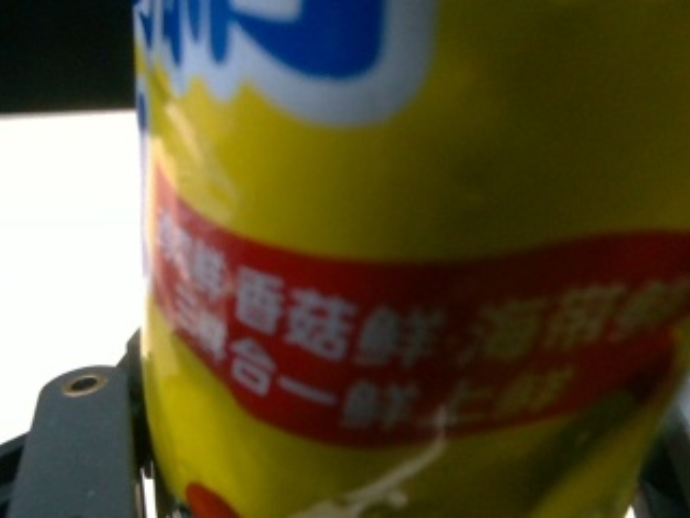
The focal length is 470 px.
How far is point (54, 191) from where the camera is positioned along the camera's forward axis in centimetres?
40.2

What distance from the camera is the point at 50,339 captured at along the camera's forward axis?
25.1cm

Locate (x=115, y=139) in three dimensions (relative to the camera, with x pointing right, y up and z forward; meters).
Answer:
(-0.275, 0.143, 0.545)

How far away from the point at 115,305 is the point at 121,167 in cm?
24.1

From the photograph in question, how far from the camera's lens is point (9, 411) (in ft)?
0.682

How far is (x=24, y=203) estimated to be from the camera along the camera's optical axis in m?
0.373

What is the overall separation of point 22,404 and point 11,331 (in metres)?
0.058

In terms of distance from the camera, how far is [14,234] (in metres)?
0.333

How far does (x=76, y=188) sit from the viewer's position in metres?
0.413

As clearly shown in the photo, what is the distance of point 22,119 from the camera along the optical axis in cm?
54.2

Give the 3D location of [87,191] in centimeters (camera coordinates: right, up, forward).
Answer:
(-23.5, 6.2, 41.5)

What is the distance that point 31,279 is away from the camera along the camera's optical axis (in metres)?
0.292

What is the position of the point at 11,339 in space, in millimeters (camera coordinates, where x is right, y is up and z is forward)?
(-182, -44, 245)

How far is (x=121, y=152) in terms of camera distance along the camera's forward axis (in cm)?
51.3
